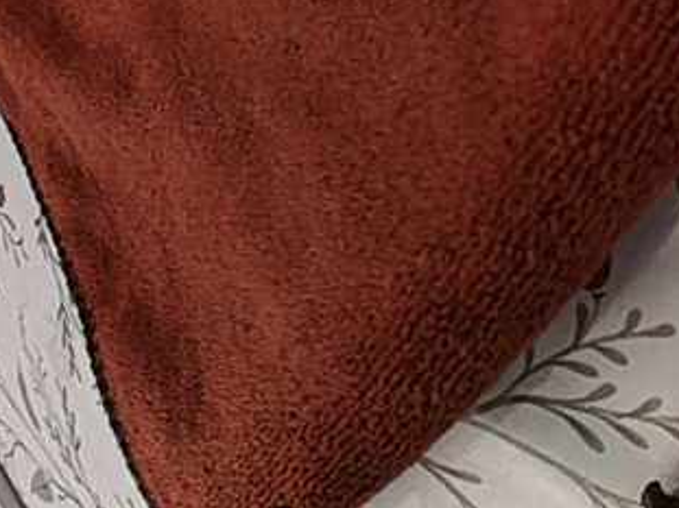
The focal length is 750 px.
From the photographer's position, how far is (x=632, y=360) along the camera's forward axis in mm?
92

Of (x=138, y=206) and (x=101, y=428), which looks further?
(x=101, y=428)

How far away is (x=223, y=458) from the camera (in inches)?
5.24

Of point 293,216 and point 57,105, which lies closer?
point 293,216

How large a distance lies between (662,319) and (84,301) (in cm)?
12.6

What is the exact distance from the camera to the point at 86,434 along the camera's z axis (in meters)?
0.232

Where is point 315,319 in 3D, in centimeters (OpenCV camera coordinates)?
(-0.4, 1.0, 11.1)

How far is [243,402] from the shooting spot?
0.415 ft

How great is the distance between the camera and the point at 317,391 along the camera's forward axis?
0.112 m

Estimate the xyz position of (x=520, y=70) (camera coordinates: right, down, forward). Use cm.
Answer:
(2.0, -2.1, 8.0)

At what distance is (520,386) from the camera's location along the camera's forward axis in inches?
4.17

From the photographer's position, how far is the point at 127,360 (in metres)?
0.153

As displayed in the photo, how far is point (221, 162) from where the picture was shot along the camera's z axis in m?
0.121

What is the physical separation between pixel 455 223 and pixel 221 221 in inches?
1.88

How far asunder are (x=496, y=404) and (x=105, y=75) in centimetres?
9.8

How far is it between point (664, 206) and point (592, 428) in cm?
3.4

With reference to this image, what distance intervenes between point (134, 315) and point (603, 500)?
0.320 feet

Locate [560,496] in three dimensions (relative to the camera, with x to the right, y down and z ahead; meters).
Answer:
(0.032, 0.037, 0.105)

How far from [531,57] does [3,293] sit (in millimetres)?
242

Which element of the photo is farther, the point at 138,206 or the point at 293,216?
the point at 138,206

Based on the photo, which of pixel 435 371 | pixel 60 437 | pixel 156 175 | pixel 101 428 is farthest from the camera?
pixel 60 437

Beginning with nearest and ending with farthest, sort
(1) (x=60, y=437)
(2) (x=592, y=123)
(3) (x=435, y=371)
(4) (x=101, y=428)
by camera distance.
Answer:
1. (2) (x=592, y=123)
2. (3) (x=435, y=371)
3. (4) (x=101, y=428)
4. (1) (x=60, y=437)

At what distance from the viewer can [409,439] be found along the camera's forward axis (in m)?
0.106
